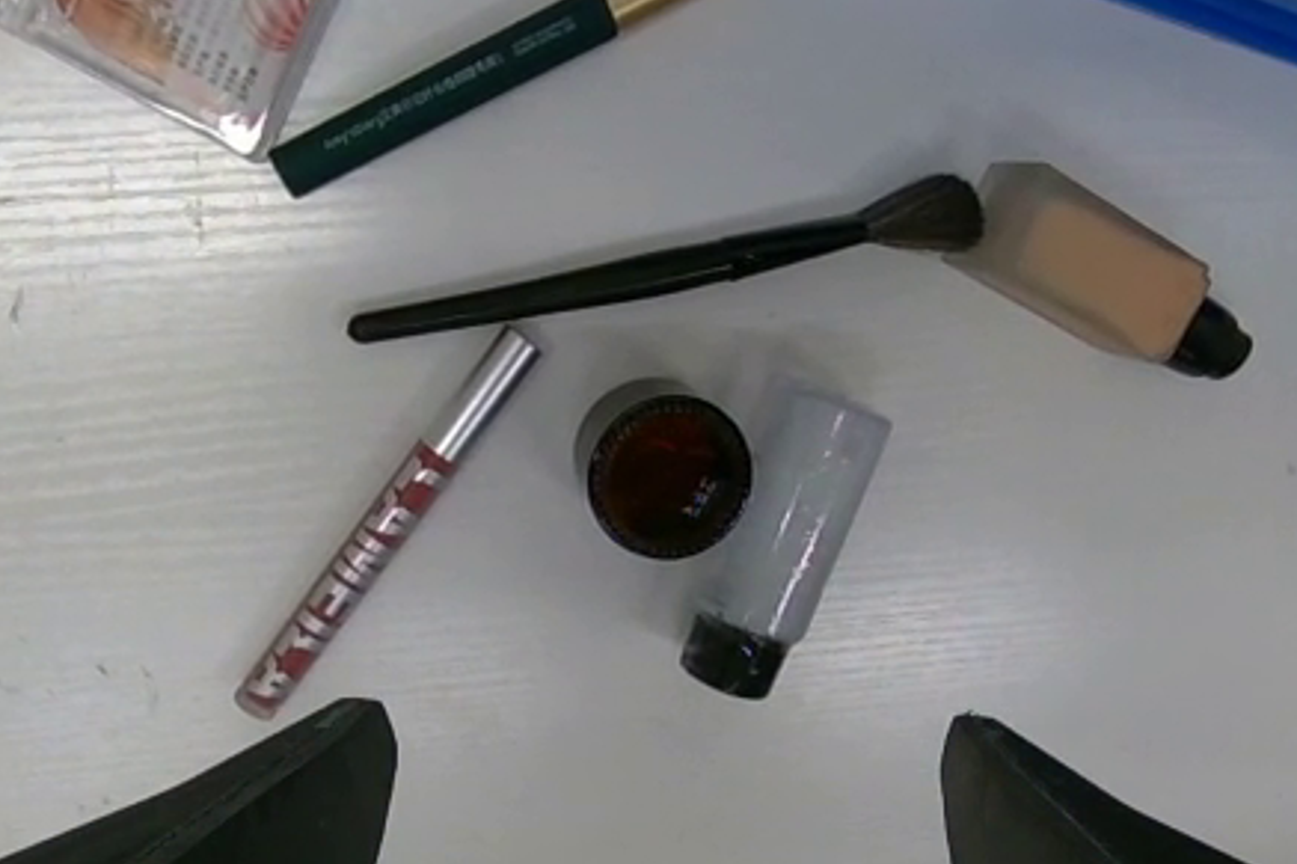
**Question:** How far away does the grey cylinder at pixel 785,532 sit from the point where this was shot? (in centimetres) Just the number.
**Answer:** 33.0

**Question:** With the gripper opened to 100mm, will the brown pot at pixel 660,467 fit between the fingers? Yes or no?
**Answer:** yes

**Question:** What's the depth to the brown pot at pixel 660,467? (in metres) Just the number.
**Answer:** 0.315

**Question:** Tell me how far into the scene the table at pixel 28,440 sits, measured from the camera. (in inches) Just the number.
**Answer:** 11.9

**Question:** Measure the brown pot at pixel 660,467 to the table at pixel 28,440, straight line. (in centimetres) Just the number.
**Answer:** 16.5

